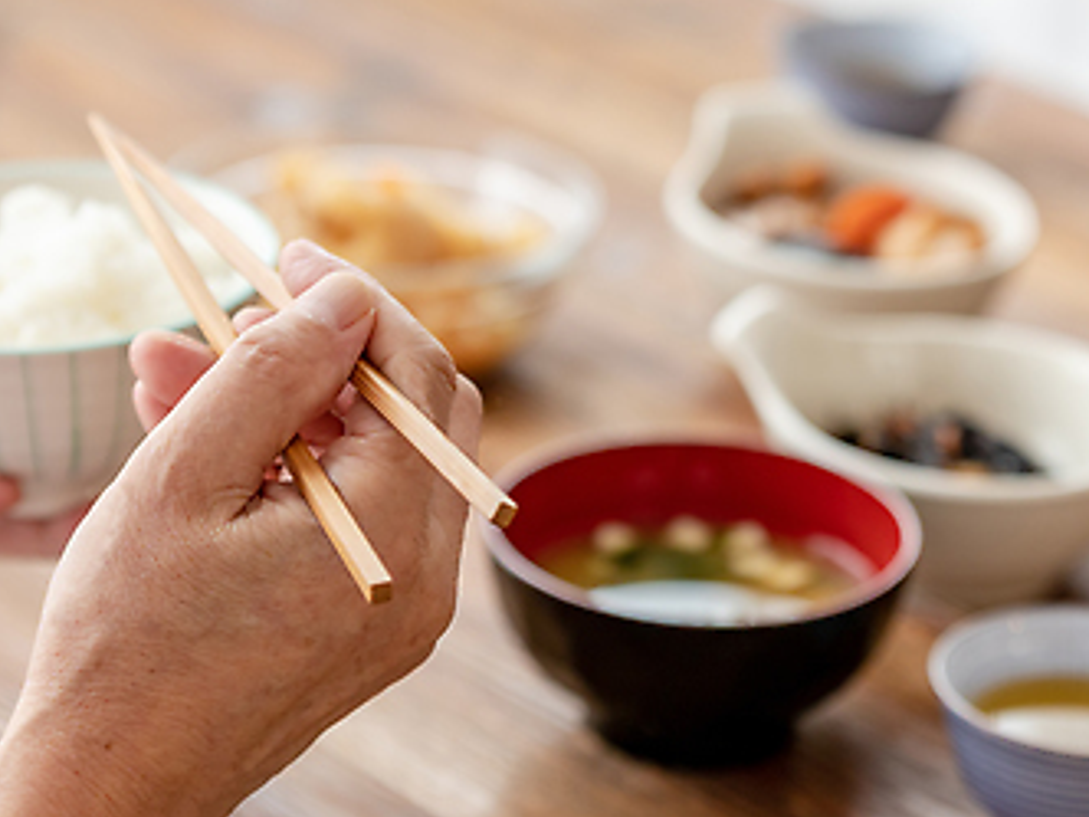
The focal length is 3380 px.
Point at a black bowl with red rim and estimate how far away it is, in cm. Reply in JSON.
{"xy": [700, 657], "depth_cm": 94.9}
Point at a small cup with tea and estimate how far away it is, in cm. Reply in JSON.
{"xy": [1084, 730], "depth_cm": 98.0}
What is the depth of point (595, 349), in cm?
122.3
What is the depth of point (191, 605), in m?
0.824
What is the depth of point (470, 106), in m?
1.418
